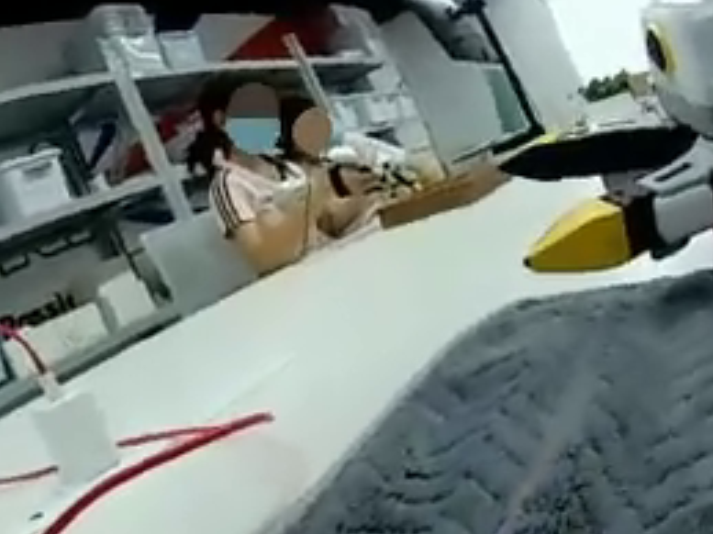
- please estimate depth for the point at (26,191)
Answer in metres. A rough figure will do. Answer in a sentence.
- Along the camera's viewing axis, the point at (26,191) is 2.0 m out.
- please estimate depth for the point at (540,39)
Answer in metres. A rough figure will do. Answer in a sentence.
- Along the camera's viewing axis, the point at (540,39) is 5.4 m out.
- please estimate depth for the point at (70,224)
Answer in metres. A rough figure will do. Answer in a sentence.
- Along the camera's viewing axis, the point at (70,224) is 2.6 m out.
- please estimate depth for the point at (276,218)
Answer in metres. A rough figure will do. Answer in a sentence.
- Along the camera's viewing axis, the point at (276,218) is 1.5 m out.
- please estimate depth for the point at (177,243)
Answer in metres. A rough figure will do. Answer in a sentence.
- Along the camera's viewing axis, the point at (177,243) is 1.7 m out.
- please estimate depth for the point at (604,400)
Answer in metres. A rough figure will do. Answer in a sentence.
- Along the camera's viewing axis, the point at (604,400) is 0.2 m out.
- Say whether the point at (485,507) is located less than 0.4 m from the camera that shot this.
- yes
